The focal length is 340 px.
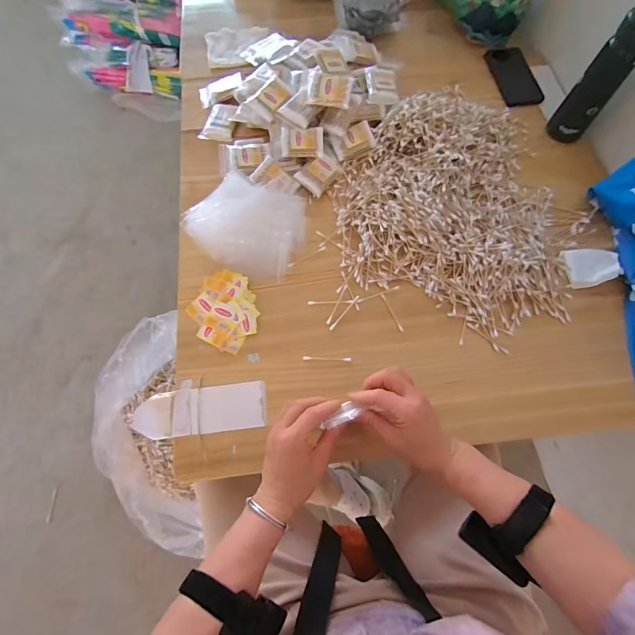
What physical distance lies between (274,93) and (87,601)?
1.309m

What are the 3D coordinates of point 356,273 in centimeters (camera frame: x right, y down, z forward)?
(6.2, -7.0, 53.6)

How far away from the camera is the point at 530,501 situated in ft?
1.016

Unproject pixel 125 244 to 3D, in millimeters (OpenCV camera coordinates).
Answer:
(-699, -265, 1247)

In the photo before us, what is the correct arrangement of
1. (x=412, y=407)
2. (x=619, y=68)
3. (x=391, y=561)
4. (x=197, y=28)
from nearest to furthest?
(x=412, y=407) < (x=391, y=561) < (x=619, y=68) < (x=197, y=28)

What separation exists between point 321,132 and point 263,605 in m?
0.650

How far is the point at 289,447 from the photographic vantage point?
1.196 feet

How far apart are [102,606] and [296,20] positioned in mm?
1583

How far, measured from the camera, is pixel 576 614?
28.5 centimetres

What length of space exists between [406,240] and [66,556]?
121.6 centimetres

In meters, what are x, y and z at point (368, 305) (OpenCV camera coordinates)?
(0.078, -0.018, 0.522)

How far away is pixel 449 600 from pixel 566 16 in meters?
0.936

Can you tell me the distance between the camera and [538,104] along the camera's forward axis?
2.137 feet

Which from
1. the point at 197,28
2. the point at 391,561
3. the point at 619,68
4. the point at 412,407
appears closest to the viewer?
the point at 412,407

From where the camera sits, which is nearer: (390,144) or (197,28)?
(390,144)

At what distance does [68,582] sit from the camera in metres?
0.929

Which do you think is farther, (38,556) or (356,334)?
(38,556)

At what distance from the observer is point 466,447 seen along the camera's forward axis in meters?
0.365

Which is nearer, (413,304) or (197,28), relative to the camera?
(413,304)

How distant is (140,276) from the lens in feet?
4.228

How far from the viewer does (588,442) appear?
0.684m

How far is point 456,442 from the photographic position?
0.373 m

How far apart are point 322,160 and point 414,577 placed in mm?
618
